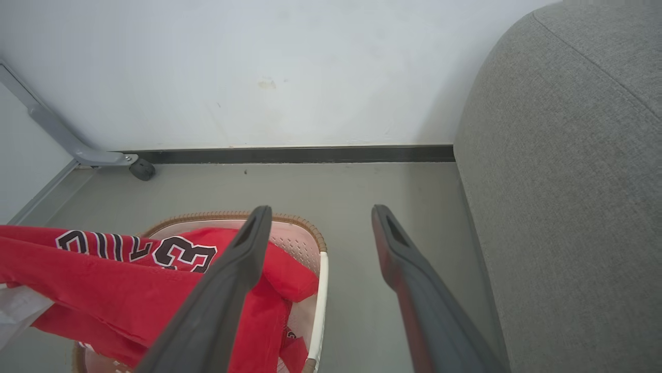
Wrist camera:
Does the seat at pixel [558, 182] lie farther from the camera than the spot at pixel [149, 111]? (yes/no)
no
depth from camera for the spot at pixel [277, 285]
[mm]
about 358 millimeters
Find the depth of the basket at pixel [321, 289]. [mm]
about 270 millimeters
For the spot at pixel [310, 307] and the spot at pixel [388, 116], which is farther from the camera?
the spot at pixel [388, 116]
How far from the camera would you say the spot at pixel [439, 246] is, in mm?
about 453 millimeters
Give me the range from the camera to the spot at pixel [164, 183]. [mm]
about 669 millimeters
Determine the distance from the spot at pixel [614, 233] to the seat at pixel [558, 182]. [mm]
about 60 millimeters
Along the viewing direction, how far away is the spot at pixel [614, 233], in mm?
about 148 millimeters
